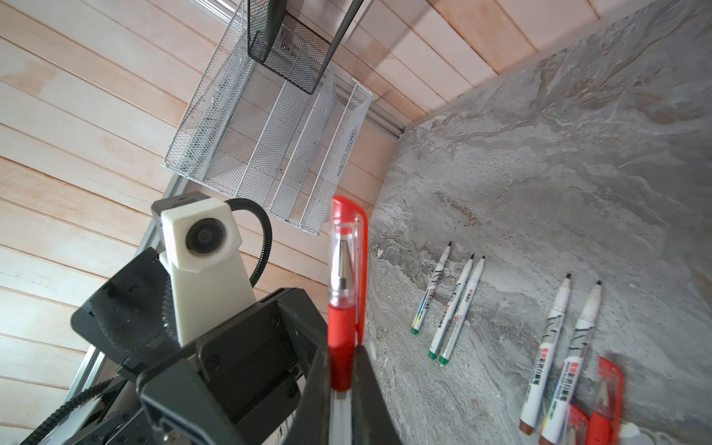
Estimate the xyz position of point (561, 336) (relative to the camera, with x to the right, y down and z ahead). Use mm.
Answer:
(195, 97, 219)

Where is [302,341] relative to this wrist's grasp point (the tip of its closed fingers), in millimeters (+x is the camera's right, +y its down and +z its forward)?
(-23, 13, 45)

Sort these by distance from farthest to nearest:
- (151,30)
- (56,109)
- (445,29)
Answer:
1. (151,30)
2. (56,109)
3. (445,29)

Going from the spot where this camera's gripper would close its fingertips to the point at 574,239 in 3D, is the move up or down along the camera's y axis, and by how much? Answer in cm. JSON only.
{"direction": "up", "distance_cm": 3.3}

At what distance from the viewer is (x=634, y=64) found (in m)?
0.25

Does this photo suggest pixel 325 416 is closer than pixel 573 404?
Yes

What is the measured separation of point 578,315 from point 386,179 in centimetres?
49.1

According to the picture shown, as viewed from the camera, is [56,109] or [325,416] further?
[56,109]

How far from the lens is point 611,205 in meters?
0.22

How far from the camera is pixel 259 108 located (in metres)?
0.54

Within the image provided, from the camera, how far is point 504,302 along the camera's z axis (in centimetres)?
27.3

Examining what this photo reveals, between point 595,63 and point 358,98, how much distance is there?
0.40 m

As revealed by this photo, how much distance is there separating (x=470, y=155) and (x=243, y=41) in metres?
0.46

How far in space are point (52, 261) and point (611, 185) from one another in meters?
0.85

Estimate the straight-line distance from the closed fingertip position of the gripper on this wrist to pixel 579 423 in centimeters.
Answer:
22.3

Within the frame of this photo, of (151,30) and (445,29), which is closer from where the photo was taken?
(445,29)

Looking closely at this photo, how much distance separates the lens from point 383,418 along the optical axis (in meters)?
0.06

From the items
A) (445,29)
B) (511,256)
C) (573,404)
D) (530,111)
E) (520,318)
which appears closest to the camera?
(573,404)

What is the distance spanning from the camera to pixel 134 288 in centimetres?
17.9

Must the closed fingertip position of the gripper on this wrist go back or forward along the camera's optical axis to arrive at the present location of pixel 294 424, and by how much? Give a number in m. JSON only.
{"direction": "back", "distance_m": 0.037}

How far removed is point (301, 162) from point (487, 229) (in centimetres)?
39.1

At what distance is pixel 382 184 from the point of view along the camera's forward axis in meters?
0.70

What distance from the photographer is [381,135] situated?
2.293ft

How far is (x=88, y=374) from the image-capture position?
18.64 inches

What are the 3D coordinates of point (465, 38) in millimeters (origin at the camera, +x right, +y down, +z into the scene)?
(217, -297, 434)

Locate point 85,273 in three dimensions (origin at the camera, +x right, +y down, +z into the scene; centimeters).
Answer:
(-51.3, 10.0, 49.6)

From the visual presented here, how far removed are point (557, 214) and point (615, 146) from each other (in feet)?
0.24
